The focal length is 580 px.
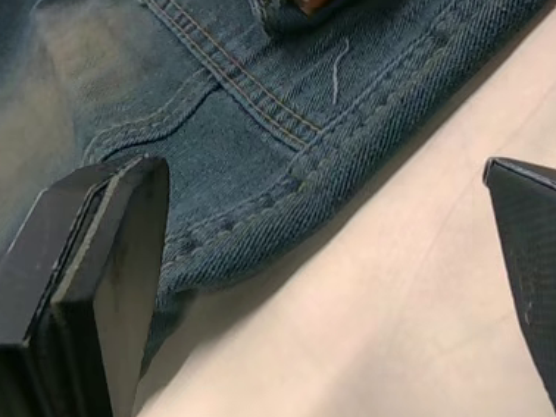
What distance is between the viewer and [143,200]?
82 mm

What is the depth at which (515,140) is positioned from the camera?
5.73 inches

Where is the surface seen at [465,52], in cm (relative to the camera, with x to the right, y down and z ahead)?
(4.7, -4.0, 14.3)

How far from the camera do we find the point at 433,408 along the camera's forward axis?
0.13 meters

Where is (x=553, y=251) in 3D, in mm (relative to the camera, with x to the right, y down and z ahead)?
(39, 6, 81)

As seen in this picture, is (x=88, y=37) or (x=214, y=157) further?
(x=88, y=37)

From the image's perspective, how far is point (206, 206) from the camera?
16.6 centimetres

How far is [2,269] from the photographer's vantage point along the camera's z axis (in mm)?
64

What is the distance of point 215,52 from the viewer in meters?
0.19

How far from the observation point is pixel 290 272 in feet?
0.55

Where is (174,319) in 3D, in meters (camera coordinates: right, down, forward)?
(-0.030, 0.032, 0.171)

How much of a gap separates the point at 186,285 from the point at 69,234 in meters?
0.09

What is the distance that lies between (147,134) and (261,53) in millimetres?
47

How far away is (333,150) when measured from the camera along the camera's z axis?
15.1cm

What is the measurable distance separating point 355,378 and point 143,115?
0.11 meters

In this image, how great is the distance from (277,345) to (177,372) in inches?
1.35

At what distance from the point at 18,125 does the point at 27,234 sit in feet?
0.65

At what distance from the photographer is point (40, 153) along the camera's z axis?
229mm

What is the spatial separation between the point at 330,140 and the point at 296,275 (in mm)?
40

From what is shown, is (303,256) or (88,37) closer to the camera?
(303,256)

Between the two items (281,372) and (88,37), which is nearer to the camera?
(281,372)
